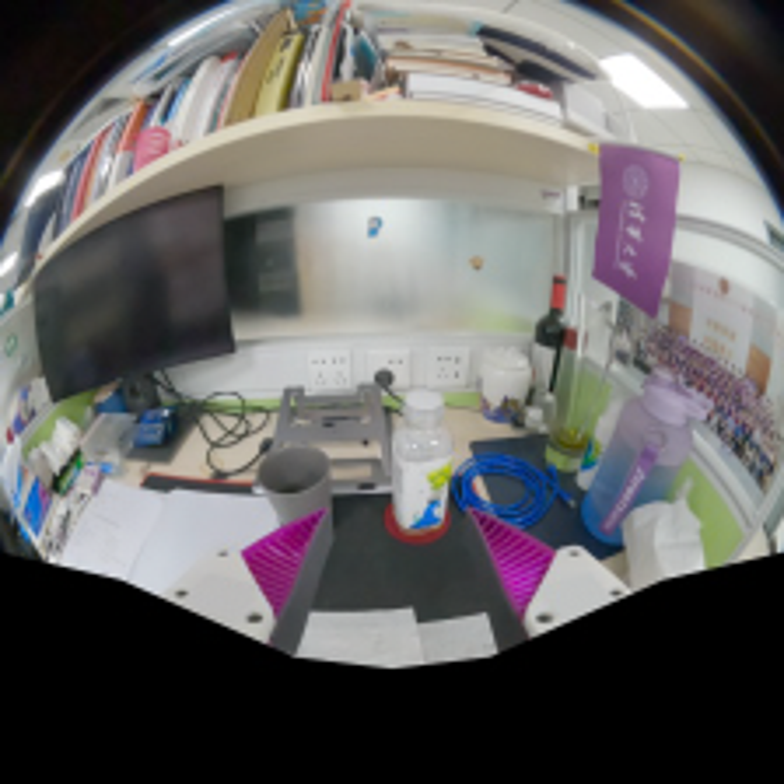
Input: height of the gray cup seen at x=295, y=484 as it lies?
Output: 0.104 m
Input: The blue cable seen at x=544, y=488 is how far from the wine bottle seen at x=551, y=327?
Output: 0.286 m
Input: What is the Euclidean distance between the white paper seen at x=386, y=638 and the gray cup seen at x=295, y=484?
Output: 0.224 m
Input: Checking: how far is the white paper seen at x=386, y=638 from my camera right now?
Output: 0.228 m
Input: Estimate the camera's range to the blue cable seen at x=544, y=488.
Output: 0.398 m
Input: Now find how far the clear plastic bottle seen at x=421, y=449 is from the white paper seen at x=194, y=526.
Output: 0.346 m
